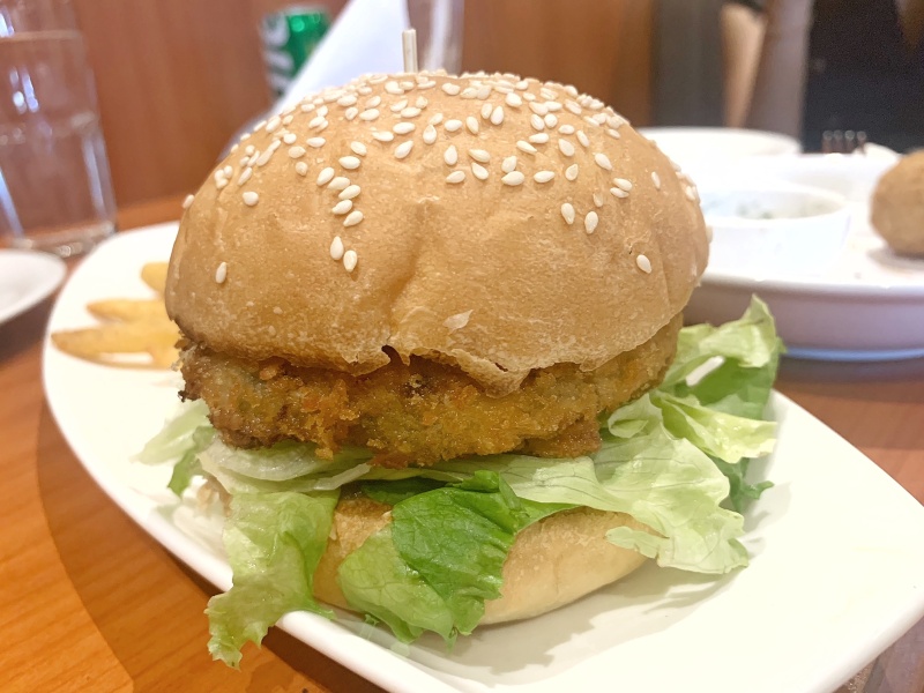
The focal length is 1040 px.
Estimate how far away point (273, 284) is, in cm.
21.6
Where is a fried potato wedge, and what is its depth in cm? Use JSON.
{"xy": [123, 342], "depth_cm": 31.5}
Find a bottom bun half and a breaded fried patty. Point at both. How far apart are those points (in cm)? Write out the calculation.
Bottom bun half: pixel (527, 567), depth ≈ 22.1 cm
Breaded fried patty: pixel (420, 405), depth ≈ 22.0 cm
Gap across the image ≈ 4.1 cm
Depth gap = 22.1 - 22.0 = 0.1 cm
Straight-line distance = √(gap across the image² + depth gap²) = √(4.1² + 0.1²) = 4.1 cm
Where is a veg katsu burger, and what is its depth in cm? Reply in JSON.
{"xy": [439, 350], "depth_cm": 21.4}
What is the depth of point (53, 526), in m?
0.263
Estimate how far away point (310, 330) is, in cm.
21.4
